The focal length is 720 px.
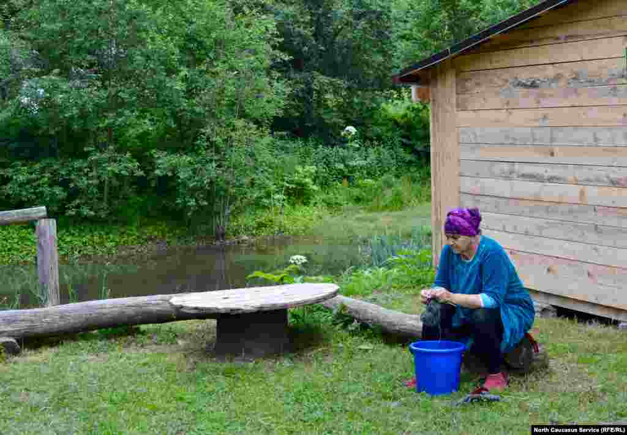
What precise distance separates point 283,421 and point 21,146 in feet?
46.3

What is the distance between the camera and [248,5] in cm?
2136

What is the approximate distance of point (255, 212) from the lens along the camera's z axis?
19.1 m

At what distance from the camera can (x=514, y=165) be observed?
7457 mm

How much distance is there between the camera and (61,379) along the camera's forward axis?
5.62 metres

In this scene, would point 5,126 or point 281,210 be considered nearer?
point 5,126

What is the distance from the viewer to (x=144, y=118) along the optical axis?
659 inches

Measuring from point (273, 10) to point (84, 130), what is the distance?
824 centimetres

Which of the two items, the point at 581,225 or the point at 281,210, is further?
the point at 281,210

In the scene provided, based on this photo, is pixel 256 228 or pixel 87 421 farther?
pixel 256 228

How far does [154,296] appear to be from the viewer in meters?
7.01

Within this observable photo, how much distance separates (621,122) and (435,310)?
2.79 meters

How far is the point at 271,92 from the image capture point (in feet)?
58.9

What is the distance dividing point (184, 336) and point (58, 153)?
1095cm

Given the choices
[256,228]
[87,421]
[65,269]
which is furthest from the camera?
[256,228]

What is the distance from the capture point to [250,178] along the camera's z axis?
17672 millimetres

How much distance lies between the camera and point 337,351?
245 inches

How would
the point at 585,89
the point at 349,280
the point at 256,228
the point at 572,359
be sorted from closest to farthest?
the point at 572,359
the point at 585,89
the point at 349,280
the point at 256,228

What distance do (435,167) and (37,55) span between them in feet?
36.4

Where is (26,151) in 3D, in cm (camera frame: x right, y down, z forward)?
(-672, -155, 1672)

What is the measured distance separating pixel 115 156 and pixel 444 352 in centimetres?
1289

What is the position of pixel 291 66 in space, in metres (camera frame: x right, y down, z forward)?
(-0.72, -4.88, 23.12)

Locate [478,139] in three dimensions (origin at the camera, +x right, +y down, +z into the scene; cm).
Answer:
(181, -86, 785)
